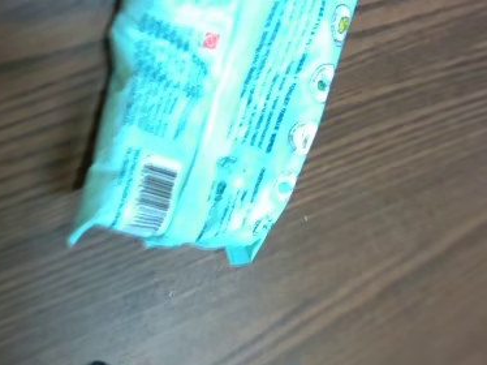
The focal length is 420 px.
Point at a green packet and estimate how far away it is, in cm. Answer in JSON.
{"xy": [225, 63], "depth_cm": 13.8}
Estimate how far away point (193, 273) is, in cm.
19.5
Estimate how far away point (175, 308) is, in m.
0.200
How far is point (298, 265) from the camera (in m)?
0.214
